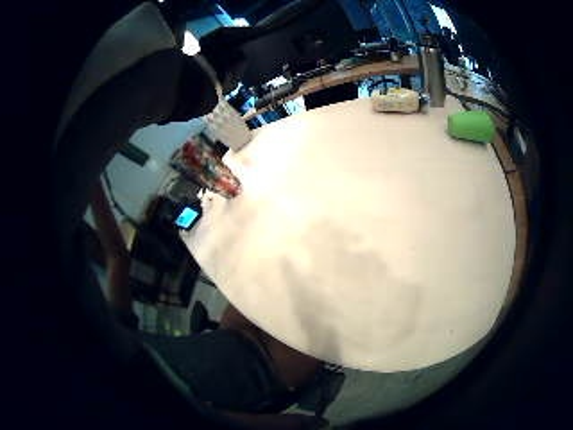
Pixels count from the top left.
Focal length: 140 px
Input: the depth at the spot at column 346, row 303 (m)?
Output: 0.163 meters.
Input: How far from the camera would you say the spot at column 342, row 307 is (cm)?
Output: 16.2 centimeters.
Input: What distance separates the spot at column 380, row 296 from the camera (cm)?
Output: 14.7 centimeters.
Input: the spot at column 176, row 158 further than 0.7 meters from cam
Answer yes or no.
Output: No.
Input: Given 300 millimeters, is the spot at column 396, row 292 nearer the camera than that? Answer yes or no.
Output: Yes.
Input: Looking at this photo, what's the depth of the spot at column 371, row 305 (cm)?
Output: 14.5 centimeters.
